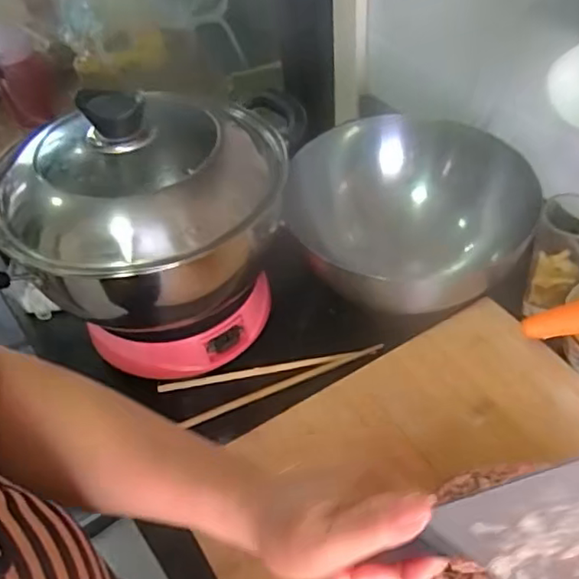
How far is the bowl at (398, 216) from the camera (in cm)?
65.3
